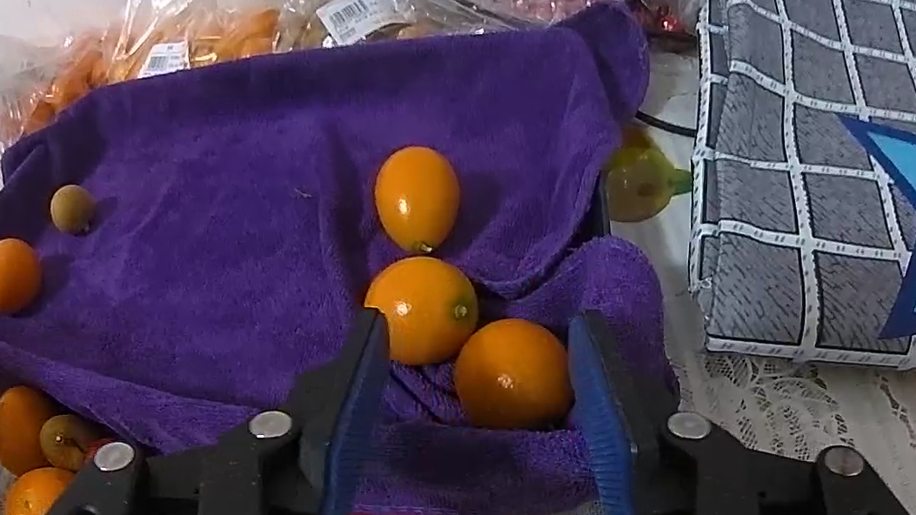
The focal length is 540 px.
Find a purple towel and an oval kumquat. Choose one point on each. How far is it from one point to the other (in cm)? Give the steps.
Purple towel: at (261, 291), depth ~ 19.4 cm
Oval kumquat: at (417, 197), depth ~ 18.9 cm
Offset in the image plane ~ 7.3 cm
Depth offset = 19.4 - 18.9 = 0.5 cm
Total distance = sqrt(offset in the image plane**2 + depth offset**2) = sqrt(7.3**2 + 0.5**2) = 7.3 cm
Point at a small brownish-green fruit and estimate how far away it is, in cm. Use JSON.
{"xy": [74, 209], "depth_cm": 22.8}
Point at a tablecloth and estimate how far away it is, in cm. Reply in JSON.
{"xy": [773, 431], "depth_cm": 12.9}
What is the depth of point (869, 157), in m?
0.179
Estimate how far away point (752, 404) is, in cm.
13.7
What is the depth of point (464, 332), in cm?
15.0
